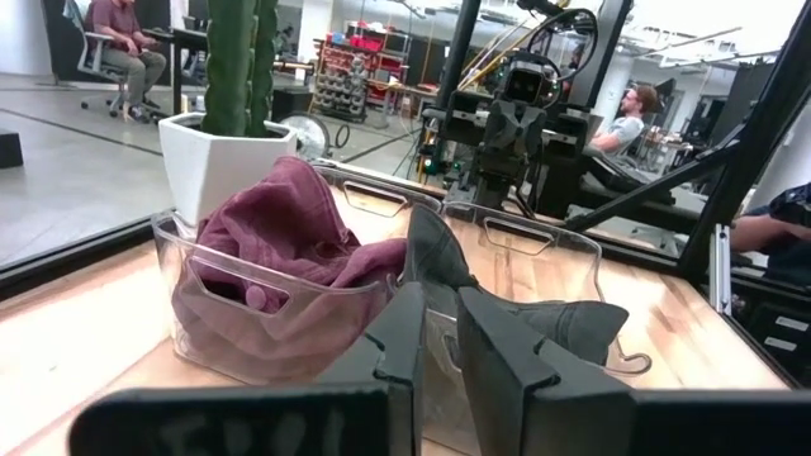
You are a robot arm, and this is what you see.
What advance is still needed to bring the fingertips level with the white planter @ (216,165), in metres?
0.329
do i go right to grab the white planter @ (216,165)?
No
